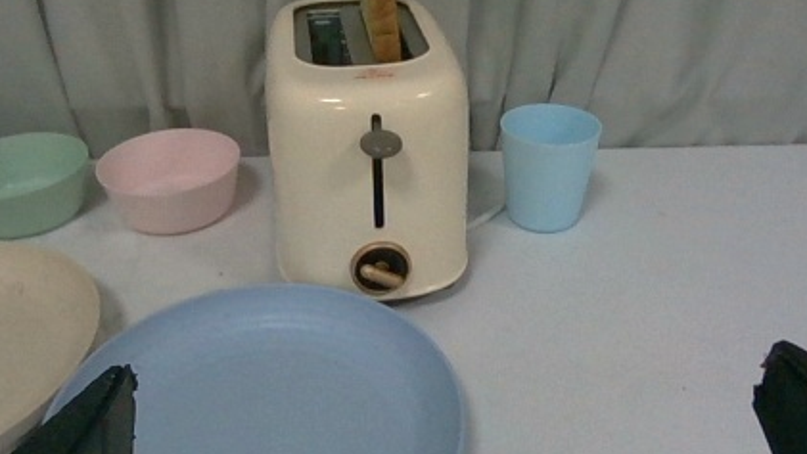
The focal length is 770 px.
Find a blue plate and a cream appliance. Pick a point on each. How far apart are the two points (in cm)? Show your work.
Blue plate: pixel (299, 414), depth ≈ 43.4 cm
Cream appliance: pixel (367, 133), depth ≈ 44.2 cm
Offset in the image plane ≈ 16.5 cm
Depth offset = 44.2 - 43.4 = 0.8 cm
Straight-line distance = sqrt(offset in the image plane^2 + depth offset^2) = sqrt(16.5^2 + 0.8^2) = 16.5 cm
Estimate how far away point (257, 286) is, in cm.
49.6
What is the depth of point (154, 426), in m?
0.43
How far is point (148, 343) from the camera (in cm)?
46.7
